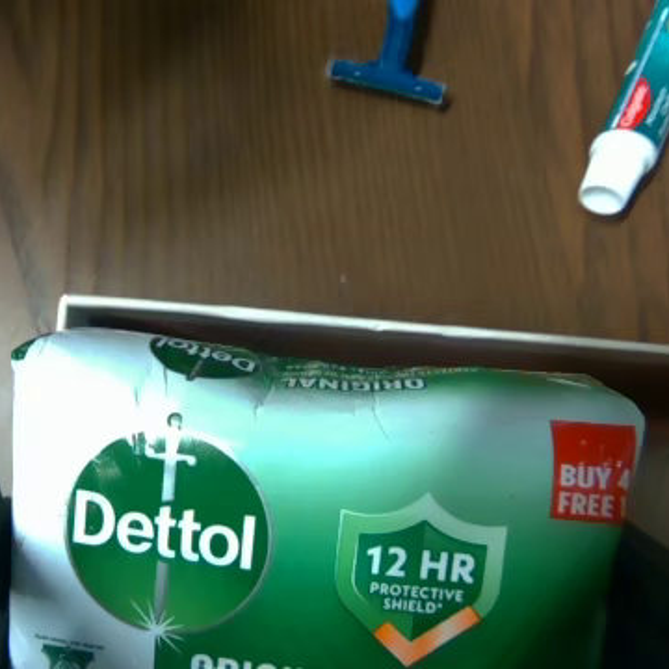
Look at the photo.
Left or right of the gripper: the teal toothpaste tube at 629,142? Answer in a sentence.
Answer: Relative to the end effector, the teal toothpaste tube at 629,142 falls on the right.
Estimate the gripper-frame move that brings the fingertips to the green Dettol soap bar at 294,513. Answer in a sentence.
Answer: Measured from the fingertips in the gripper frame, the green Dettol soap bar at 294,513 lies 0 centimetres left, 2 centimetres up and 1 centimetre back.
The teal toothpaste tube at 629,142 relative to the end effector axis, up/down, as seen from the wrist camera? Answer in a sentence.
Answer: Seen from the wrist camera, the teal toothpaste tube at 629,142 sits off the gripper axis vertically, at 5 centimetres up.
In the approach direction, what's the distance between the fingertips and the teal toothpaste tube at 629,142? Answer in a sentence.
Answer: The fingertips would draw even with the teal toothpaste tube at 629,142 after a forward move of 14 centimetres.
